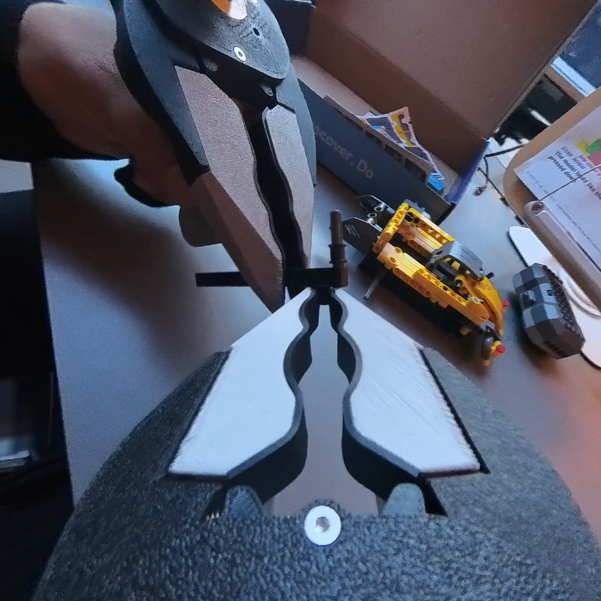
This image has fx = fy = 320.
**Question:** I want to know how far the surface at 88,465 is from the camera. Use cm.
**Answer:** About 15.0 centimeters

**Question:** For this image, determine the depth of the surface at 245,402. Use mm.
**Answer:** About 78 millimeters

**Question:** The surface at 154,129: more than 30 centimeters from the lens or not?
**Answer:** No

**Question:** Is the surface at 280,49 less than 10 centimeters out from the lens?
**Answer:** No

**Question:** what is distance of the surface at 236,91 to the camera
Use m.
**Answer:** About 0.163 meters

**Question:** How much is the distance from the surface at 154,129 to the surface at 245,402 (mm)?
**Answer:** About 144 millimeters

